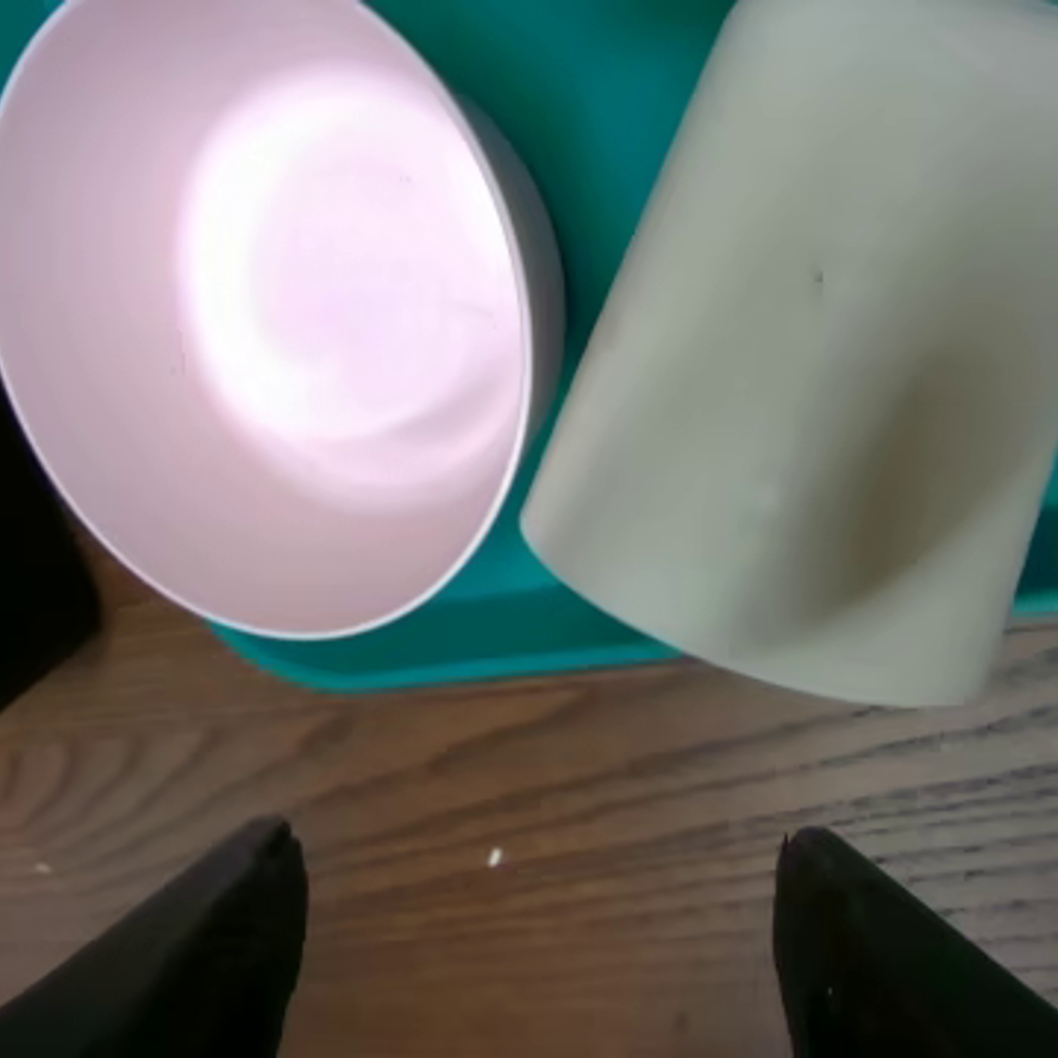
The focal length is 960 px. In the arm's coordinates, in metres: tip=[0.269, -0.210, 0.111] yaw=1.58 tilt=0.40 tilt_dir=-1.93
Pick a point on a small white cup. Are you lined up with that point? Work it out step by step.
Small white cup: pixel (836, 354)
Spot straight below the gripper: (742, 535)
Offset right in the image ≈ 0.020 m
Offset up in the image ≈ 0.047 m
Image right, in the arm's axes = (cos(yaw), sin(yaw)) = (cos(1.58), sin(1.58)) = (-0.009, 1.000)
Image up, in the arm's axes = (-sin(yaw), cos(yaw)) = (-1.000, -0.009)
Move = offset right × image right + offset up × image up = 0.020 × (-0.009, 1.000) + 0.047 × (-1.000, -0.009) = (-0.047, 0.020) m
Goal = tip + move = (0.269, -0.210) + (-0.047, 0.020) = (0.222, -0.190) m
Length of the move = √((-0.047)² + 0.020²) = 0.051 m
Lined up (within 0.02 m)? 0.051 ≥ 0.02, so no
